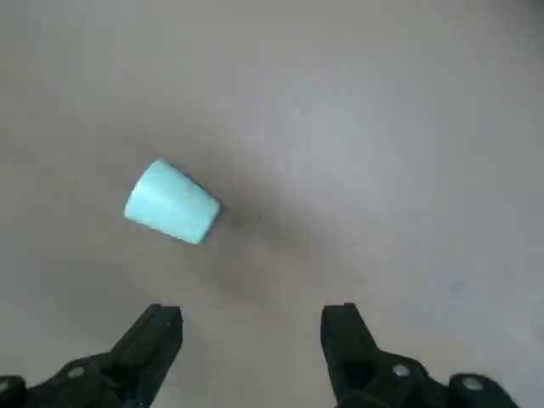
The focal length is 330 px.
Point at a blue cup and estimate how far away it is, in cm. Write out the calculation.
Position in the image: (167, 201)
Endpoints: (136, 184), (213, 223)
Size in pixels = sqrt((213 - 136)^2 + (223 - 184)^2) = 86 px
Actual size: about 8.9 cm
Distance = focal length * actual size / size in pixels = 330 * 8.9 / 86 = 34.2 cm
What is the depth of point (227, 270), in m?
0.417
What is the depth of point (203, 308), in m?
0.426
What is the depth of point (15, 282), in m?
0.435
